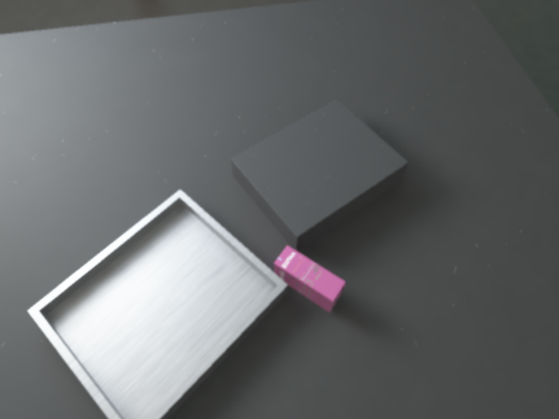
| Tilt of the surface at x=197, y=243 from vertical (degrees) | 90 |
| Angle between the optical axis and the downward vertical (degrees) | 30 |
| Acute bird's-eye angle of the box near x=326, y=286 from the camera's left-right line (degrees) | 34 |
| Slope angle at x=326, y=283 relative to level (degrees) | 0 |
